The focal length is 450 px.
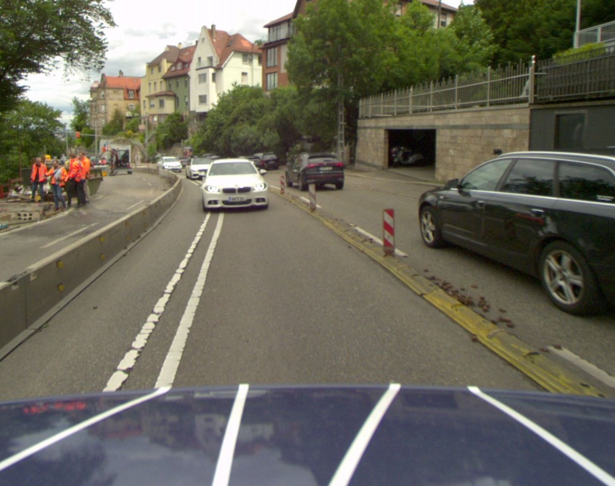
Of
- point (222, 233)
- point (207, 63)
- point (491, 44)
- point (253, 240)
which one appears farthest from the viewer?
point (207, 63)

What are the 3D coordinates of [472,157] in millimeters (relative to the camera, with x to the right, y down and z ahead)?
(5444, -2988, 15833)

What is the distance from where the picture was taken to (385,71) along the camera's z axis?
1132 inches

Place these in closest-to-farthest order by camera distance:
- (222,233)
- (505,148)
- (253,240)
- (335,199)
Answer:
(253,240) → (222,233) → (505,148) → (335,199)

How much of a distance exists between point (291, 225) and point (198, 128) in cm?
6684

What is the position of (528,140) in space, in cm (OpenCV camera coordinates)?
(593, -291, 1297)

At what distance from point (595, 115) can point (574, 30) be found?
22.9 m

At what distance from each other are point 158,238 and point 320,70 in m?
22.6

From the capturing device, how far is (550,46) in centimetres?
2846

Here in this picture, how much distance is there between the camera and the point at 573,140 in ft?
37.6

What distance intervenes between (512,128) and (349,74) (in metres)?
16.8

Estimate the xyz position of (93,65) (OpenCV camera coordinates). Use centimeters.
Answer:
(-1144, -934, 2127)

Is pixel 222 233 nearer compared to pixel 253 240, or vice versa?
pixel 253 240

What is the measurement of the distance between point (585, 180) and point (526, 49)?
31050 millimetres

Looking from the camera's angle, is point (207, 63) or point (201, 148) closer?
point (201, 148)

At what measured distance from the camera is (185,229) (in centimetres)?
1021

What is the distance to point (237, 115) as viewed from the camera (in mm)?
49392

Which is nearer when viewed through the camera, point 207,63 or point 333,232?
point 333,232

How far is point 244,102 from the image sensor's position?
1895 inches

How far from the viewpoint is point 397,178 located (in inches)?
839

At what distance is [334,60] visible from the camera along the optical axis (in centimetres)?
2856

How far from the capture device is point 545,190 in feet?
15.9

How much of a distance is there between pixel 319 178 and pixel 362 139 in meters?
13.3
